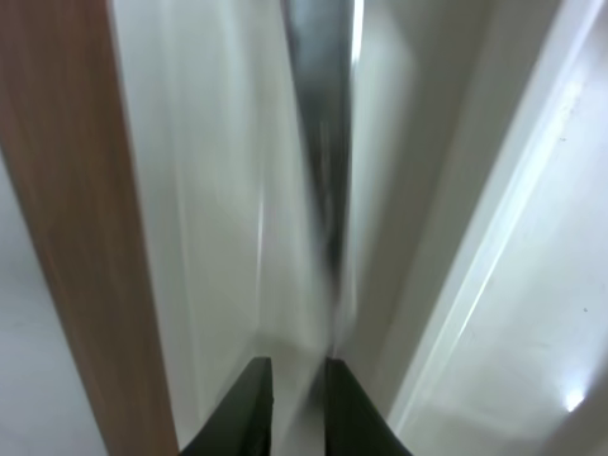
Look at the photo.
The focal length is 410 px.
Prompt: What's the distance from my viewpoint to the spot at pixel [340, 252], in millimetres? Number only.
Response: 192

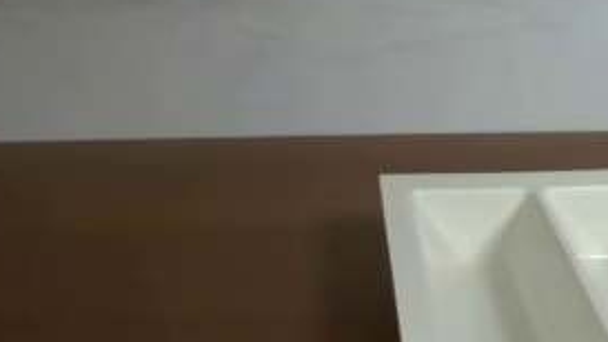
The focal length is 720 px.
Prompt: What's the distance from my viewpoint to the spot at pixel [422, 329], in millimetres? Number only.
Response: 309

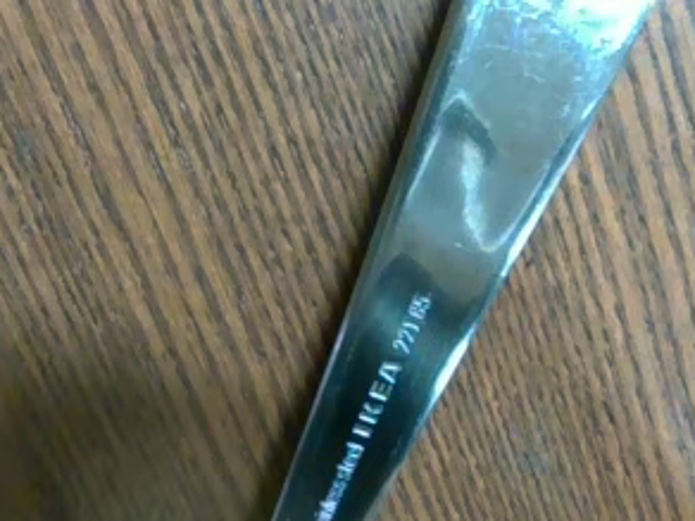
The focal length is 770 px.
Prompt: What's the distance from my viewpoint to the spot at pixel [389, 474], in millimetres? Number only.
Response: 88

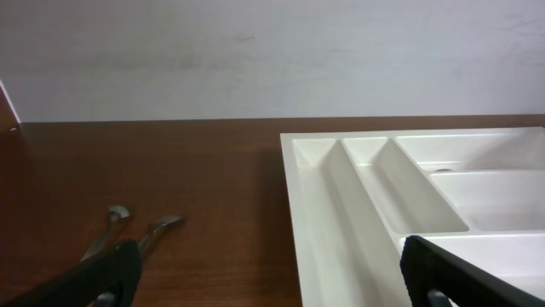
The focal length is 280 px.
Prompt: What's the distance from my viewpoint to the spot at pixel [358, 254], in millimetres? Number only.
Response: 302

